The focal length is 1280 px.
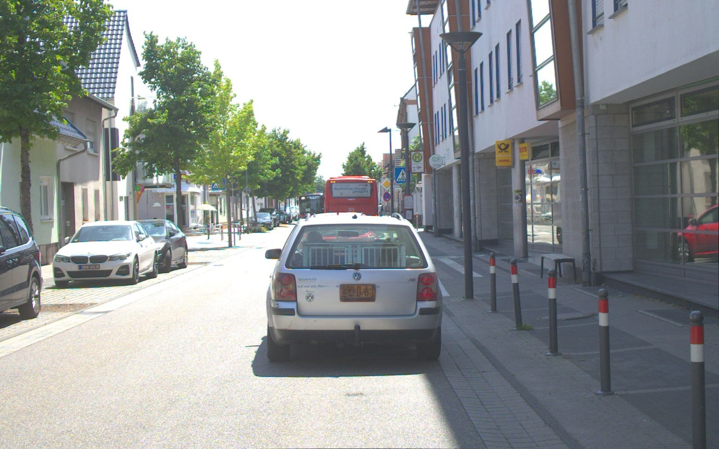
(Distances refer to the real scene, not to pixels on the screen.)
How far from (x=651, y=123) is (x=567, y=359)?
9.60 m

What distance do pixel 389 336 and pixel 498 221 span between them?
30.0 meters

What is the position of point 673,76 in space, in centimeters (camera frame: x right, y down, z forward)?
(422, -191, 1715)

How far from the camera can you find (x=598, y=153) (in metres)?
21.6

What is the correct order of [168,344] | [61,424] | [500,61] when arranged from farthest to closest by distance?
[500,61] → [168,344] → [61,424]

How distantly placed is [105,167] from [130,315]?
1246 inches

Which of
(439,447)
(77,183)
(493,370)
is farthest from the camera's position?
(77,183)

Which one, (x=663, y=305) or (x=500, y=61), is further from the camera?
(x=500, y=61)

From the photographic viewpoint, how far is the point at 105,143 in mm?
51478

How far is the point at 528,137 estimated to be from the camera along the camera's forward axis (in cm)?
3267

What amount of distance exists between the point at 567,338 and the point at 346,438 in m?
4.86

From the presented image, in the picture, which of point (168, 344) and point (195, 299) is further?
point (195, 299)

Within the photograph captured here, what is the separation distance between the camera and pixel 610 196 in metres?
21.4

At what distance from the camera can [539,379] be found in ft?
36.4

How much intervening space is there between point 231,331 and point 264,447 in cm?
791

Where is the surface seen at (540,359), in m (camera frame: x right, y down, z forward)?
(1.79, 1.34, 12.47)

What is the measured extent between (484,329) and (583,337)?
2.02m

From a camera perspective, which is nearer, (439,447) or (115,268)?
(439,447)

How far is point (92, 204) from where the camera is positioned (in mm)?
47684

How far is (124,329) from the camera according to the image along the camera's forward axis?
674 inches

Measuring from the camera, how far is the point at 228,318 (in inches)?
705

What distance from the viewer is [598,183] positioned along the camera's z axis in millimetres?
21548

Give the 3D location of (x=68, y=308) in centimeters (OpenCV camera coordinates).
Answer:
(-491, 150, 2180)
